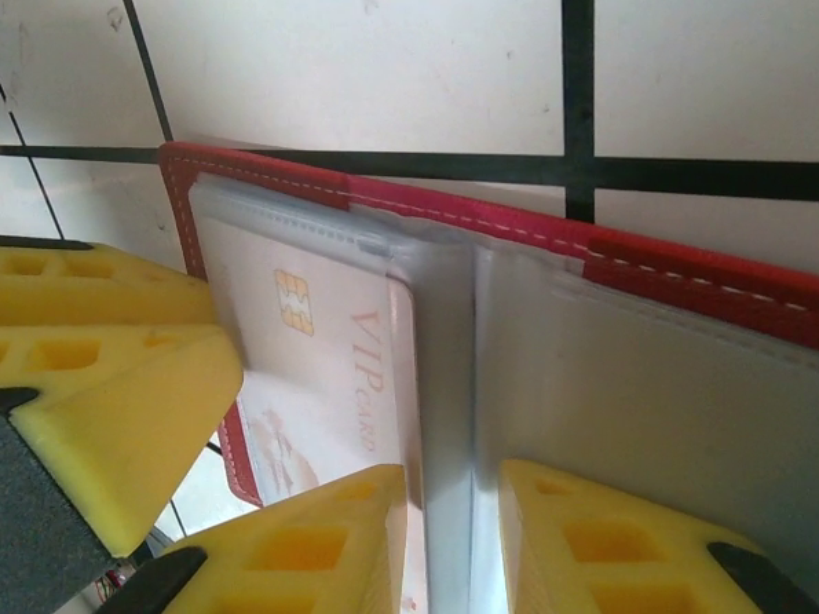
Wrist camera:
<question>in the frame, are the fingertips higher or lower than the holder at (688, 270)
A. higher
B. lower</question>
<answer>B</answer>
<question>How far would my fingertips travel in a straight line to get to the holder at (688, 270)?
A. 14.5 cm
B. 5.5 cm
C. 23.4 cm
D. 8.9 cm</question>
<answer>B</answer>
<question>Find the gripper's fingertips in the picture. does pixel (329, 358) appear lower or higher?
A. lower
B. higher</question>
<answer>B</answer>
